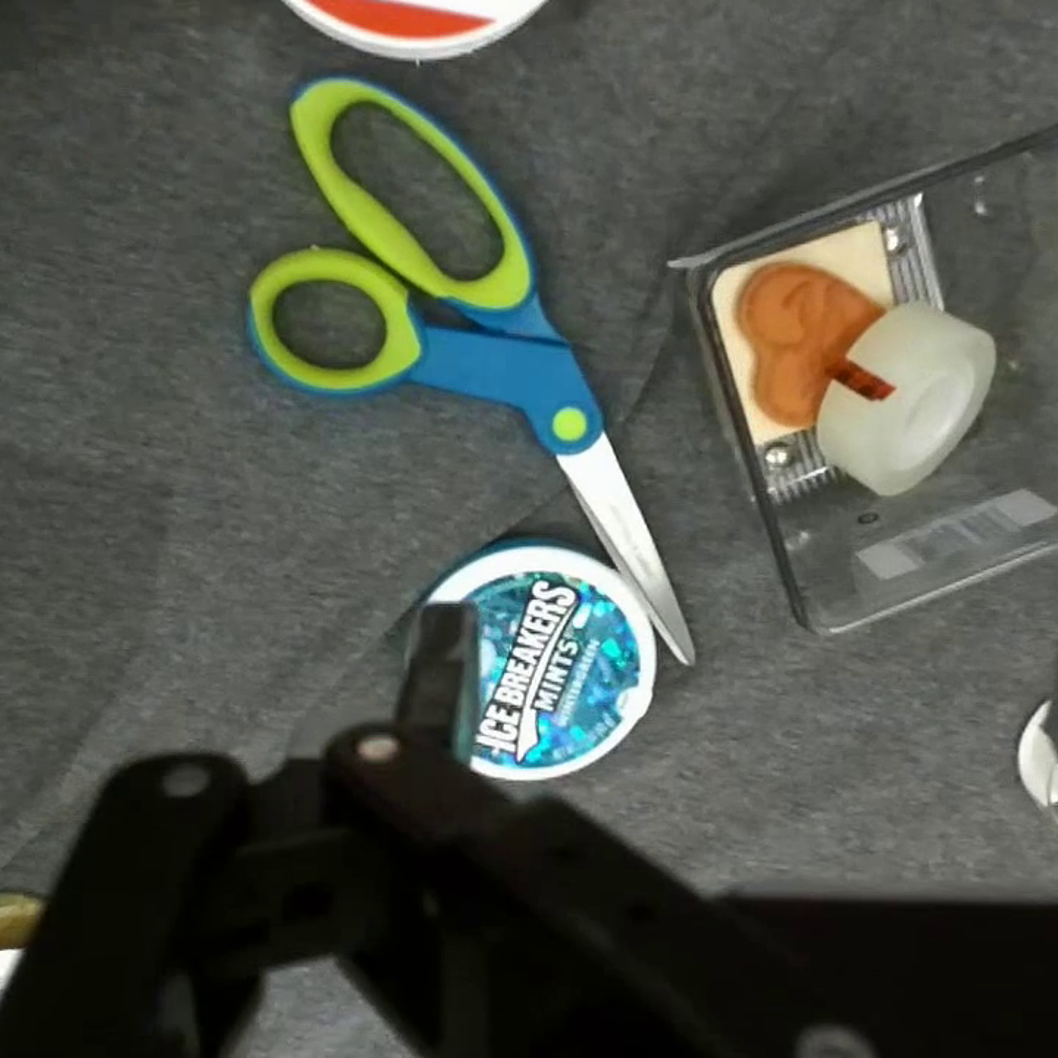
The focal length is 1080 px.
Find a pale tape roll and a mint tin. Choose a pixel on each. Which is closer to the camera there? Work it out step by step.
Pale tape roll: pixel (901, 396), depth ≈ 29.9 cm
Mint tin: pixel (563, 667), depth ≈ 33.3 cm
Compare the depths: 29.9 < 33.3
Closer to the camera: pale tape roll
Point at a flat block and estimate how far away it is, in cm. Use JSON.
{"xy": [798, 340], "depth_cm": 30.7}
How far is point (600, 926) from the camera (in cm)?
8.3
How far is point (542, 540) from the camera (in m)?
0.341
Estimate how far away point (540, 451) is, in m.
0.337
